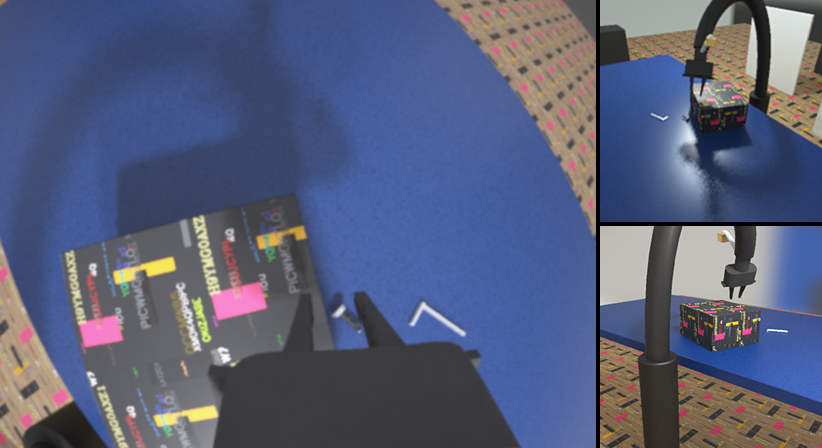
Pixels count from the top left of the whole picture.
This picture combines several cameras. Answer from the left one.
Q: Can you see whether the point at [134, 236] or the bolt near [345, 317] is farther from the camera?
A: bolt near [345, 317]
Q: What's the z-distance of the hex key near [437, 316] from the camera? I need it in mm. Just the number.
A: 282
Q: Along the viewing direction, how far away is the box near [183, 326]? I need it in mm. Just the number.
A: 167
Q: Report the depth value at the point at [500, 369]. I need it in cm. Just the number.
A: 28.5
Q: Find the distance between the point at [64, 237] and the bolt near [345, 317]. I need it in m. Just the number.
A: 0.286
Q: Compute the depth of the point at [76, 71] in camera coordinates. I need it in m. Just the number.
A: 0.288
